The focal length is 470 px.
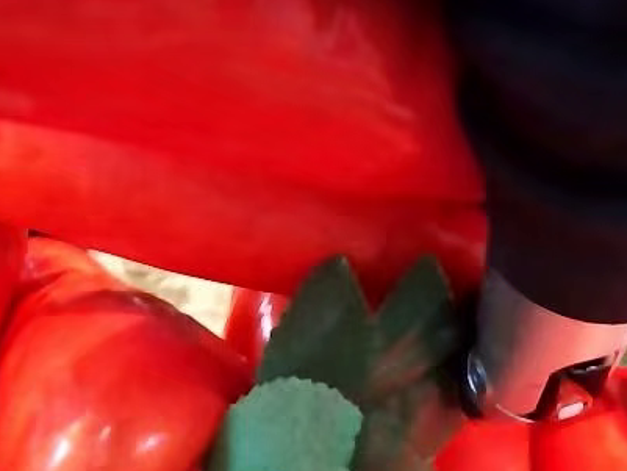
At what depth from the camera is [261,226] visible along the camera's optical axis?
0.317 ft

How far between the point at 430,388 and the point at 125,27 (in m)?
0.084

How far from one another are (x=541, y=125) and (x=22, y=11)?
0.240 ft

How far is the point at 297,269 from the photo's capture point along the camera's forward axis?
101 mm

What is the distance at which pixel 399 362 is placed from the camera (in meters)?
0.095

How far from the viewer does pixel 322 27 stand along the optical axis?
73 millimetres

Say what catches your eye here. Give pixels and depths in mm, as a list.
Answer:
- carrots [88,429]: 84 mm

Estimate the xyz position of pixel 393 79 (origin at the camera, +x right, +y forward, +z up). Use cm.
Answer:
(1.4, 8.0, 2.7)

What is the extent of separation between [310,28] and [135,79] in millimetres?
28

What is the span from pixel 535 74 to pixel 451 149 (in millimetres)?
27

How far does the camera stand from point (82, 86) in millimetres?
81

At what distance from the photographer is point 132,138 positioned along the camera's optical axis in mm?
89

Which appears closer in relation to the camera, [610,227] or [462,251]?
[610,227]

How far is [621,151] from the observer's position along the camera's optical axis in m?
0.057

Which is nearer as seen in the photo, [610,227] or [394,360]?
[610,227]

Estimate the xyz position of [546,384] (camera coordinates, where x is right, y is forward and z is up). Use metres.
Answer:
(0.045, 0.085, -0.029)

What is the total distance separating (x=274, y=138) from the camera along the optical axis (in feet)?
0.281
